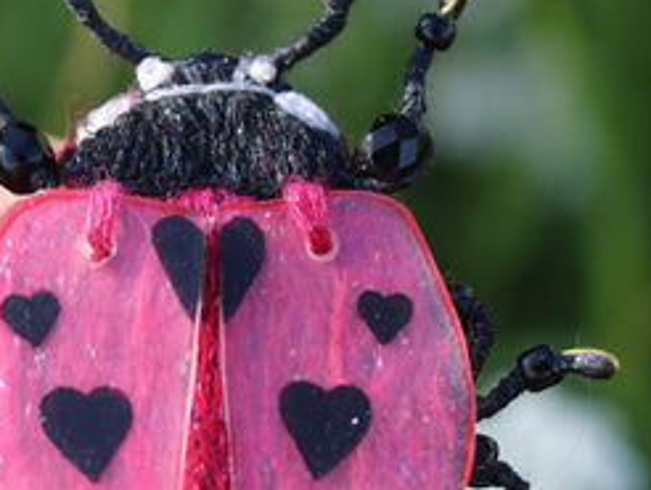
Is distance camera to the black fuzzy thorax smaller than 0.2 m? Write 1 for yes and 0 for no.
=> 1
For this image, determine the depth of the point at x=101, y=226. [metres]
=> 0.137
Give me the depth of the point at x=295, y=181. [metres]
=> 0.141
What depth does the camera see the point at x=146, y=184 at, in metres?
=> 0.142
I'm wondering how far the point at x=86, y=268 is from the black fuzzy thorax near x=207, y=149. [metres]
=> 0.012
Estimate how far the point at x=295, y=181 lies from the point at x=101, y=226 in the physical scene. [metres]
=> 0.013
If I'm looking through this camera, how far away is the point at x=86, y=268, in metres?
=> 0.137
